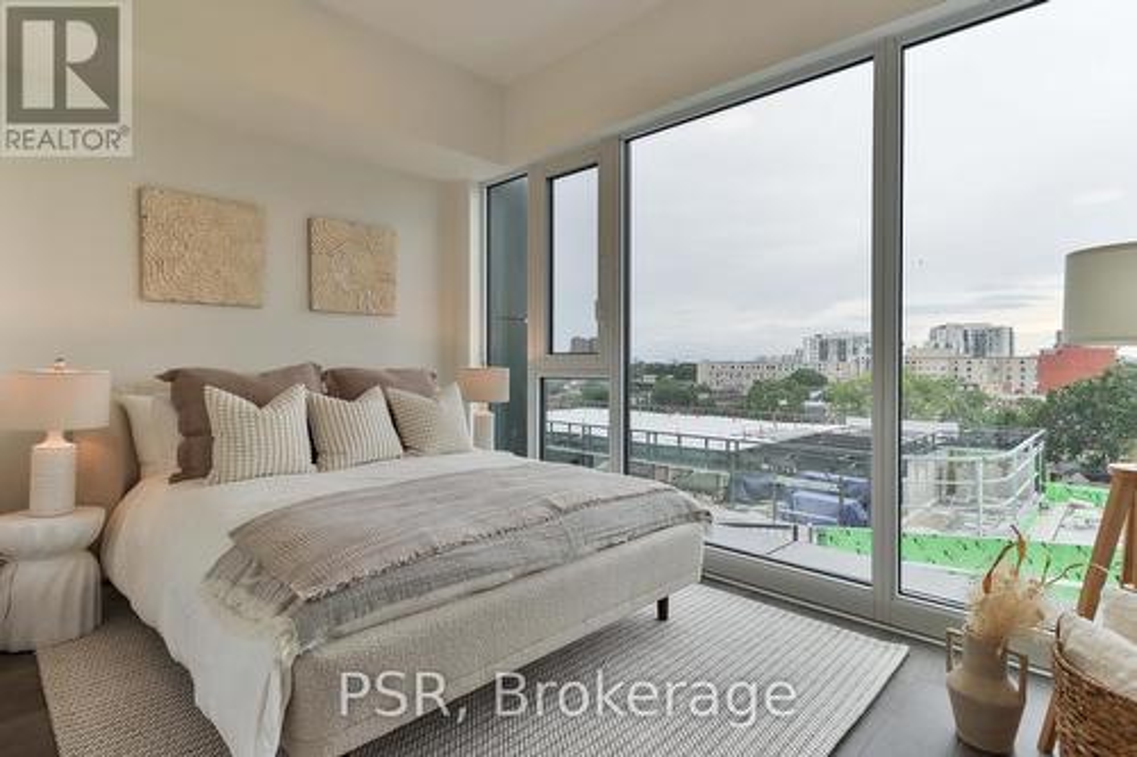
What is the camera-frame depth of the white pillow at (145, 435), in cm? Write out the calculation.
Edge pixels: (142, 394), (167, 475)
Real span across the view ≈ 39.0 cm
Apparent span = √((167 − 142)² + (475 − 394)²) = 85 px
Focal length ≈ 580 px
Depth = focal length × real span ÷ apparent span = 580 × 39.0 ÷ 85 = 266.1 cm
